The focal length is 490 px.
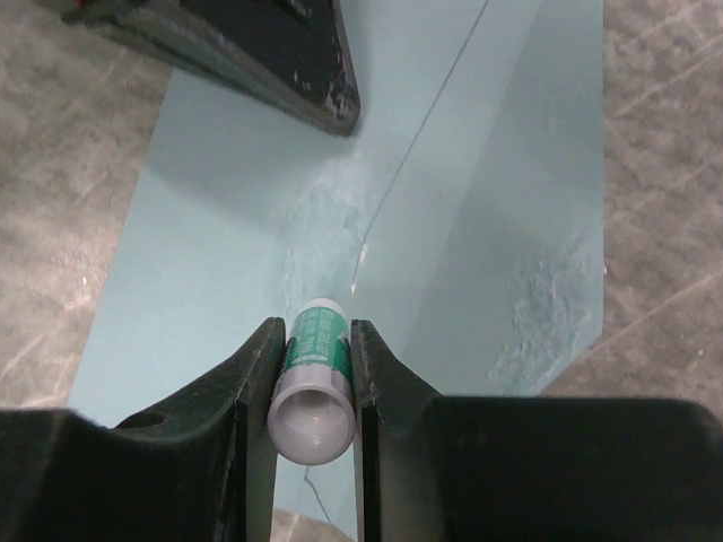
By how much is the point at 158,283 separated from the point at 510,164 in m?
0.134

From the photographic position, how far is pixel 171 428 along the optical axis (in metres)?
0.068

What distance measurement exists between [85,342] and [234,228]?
7.1cm

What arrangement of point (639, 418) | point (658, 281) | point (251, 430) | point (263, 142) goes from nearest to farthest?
point (639, 418) < point (251, 430) < point (263, 142) < point (658, 281)

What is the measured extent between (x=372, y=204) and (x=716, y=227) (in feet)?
0.434

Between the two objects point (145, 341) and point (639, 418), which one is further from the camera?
point (145, 341)

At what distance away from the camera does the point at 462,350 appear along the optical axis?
178 mm

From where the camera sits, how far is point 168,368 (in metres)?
0.179

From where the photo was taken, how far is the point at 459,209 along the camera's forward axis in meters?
0.179

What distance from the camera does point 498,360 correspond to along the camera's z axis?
173mm

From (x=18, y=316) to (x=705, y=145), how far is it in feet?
0.860

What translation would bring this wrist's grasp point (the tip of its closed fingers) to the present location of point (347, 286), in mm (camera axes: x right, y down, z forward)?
(7, -12, 31)

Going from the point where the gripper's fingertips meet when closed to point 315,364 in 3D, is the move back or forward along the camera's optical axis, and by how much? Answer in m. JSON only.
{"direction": "back", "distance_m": 0.035}

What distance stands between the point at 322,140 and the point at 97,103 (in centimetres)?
7.9

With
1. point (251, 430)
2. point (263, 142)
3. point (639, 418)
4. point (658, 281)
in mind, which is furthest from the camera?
point (658, 281)

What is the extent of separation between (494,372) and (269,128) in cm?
11.6

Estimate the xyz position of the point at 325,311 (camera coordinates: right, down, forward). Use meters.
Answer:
(-0.011, 0.012, 0.147)

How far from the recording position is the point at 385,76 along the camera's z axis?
17.1 cm

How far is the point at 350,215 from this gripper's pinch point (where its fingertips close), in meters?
0.048

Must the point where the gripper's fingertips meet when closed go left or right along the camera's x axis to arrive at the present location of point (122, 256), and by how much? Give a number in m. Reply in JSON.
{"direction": "left", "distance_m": 0.074}

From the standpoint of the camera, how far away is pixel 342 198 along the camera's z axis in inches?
6.91

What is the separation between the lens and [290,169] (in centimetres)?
17.3

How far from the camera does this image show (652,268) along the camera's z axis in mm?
191

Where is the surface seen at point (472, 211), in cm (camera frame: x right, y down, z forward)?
(4.0, -2.1, 17.9)

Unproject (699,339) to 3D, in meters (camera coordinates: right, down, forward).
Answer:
(0.133, 0.027, 0.197)

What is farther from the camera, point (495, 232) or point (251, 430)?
point (495, 232)
